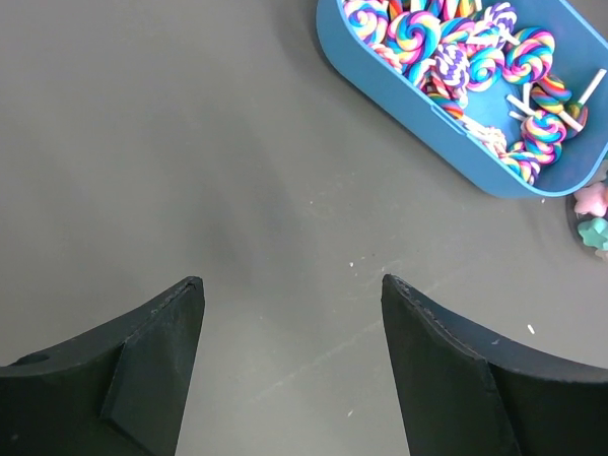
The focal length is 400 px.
[INFO] the blue tray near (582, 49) left/right of gripper: right
[INFO] fingertips to the blue tray along approach axis (metres): 0.160
